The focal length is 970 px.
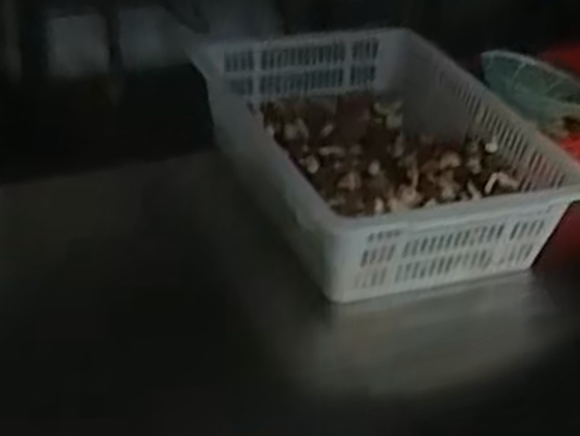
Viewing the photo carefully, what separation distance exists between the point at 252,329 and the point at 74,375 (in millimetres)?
396

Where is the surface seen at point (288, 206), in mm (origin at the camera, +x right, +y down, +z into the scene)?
(-2, -15, 1249)

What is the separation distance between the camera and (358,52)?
1499 millimetres

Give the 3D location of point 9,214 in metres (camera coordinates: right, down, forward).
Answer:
(-0.493, -0.007, 1.678)

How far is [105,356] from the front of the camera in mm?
1956

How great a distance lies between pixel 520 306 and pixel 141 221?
68.9cm

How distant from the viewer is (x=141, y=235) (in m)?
1.70

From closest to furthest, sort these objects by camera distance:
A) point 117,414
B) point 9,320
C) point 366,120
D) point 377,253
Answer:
point 377,253
point 366,120
point 9,320
point 117,414

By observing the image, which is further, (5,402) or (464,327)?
(5,402)

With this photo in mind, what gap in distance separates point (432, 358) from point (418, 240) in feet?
0.60

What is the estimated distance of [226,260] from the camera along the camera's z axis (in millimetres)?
1767

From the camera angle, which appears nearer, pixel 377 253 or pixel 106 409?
pixel 377 253

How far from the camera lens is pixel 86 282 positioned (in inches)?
71.24

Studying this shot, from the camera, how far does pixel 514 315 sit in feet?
4.08

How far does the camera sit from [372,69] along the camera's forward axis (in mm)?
1530

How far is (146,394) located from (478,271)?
1.00 metres

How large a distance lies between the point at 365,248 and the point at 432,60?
49.9 centimetres

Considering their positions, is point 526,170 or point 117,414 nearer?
point 526,170

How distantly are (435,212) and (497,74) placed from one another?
0.47 meters

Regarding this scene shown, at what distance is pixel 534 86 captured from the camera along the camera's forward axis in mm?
1527

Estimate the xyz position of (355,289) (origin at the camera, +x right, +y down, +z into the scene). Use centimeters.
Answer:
(7.8, 8.7, 117.9)

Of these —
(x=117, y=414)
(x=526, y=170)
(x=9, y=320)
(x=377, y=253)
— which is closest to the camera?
(x=377, y=253)

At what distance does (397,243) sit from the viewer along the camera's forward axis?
3.736 feet
